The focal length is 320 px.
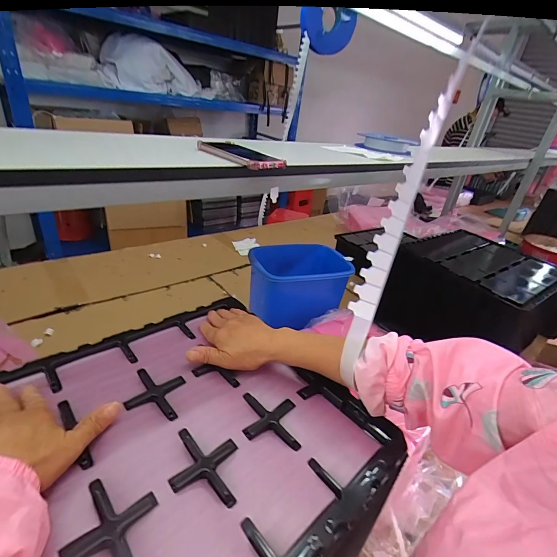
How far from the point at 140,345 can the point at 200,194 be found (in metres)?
0.23

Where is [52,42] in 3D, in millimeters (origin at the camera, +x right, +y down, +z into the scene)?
(-1220, -1272, 1719)

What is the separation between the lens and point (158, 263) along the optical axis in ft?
3.72

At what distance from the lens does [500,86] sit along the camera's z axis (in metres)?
1.84

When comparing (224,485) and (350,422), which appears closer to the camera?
(224,485)

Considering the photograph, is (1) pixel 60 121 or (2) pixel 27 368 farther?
(1) pixel 60 121

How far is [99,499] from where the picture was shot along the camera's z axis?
10.37 inches

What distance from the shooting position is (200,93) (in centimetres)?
215.8

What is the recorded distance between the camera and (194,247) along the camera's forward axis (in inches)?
51.26

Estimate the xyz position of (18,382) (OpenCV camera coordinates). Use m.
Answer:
(-0.281, 0.113, 0.345)

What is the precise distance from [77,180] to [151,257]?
0.83 m

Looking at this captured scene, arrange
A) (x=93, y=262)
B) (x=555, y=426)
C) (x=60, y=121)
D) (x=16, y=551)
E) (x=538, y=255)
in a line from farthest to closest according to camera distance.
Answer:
(x=60, y=121) → (x=538, y=255) → (x=93, y=262) → (x=555, y=426) → (x=16, y=551)

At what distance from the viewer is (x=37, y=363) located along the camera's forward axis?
36.2 centimetres

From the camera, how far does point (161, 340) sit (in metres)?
0.44

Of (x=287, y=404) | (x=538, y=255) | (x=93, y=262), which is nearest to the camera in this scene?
(x=287, y=404)

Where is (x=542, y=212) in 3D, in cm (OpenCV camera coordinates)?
(156.0, -38.9, 188.7)

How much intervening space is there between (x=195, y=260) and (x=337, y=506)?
1.04 meters

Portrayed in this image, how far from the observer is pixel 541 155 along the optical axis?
169.9 cm

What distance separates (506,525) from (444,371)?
133 millimetres

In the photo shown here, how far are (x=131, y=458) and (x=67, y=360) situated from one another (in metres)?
0.16

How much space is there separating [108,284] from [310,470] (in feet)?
3.04

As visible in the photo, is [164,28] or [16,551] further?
[164,28]

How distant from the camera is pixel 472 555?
185 millimetres
